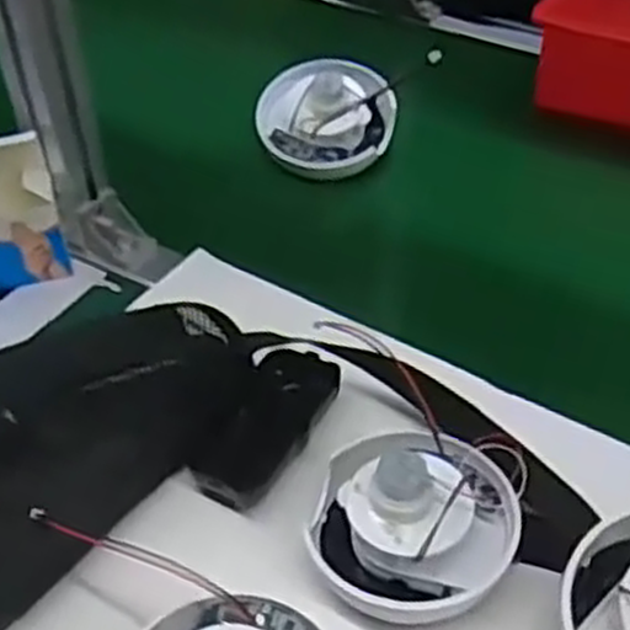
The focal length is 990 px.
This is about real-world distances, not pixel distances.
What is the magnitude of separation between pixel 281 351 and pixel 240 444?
0.213ft

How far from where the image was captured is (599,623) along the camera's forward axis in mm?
457

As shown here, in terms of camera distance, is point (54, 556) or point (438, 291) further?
point (438, 291)

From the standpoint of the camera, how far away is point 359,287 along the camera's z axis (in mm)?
872

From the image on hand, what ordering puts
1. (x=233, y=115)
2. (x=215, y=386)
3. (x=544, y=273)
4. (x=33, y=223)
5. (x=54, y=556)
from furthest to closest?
(x=544, y=273) > (x=233, y=115) > (x=33, y=223) > (x=215, y=386) > (x=54, y=556)

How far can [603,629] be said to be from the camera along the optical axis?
455 mm

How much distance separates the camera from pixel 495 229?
0.875 m

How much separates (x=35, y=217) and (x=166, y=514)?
0.254 metres

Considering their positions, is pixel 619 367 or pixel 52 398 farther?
pixel 619 367

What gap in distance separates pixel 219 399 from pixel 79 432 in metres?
0.092

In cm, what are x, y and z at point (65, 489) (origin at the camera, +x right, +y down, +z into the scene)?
(-13.2, 9.3, 51.8)

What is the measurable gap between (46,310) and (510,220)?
0.410 meters

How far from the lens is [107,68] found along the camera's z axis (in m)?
0.715

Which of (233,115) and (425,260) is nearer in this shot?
(233,115)

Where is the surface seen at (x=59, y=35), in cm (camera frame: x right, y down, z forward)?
(-16.5, -18.1, 64.4)

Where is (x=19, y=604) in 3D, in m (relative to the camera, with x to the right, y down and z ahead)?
(-0.150, 0.147, 0.492)

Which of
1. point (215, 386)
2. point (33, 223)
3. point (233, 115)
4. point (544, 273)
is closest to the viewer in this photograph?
point (215, 386)

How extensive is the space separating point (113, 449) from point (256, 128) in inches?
13.50

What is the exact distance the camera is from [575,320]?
86.9 cm

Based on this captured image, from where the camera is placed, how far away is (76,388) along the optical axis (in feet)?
1.808

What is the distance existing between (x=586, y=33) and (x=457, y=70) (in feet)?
0.350

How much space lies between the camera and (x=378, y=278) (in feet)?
2.870

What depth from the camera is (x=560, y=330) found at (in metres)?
0.872
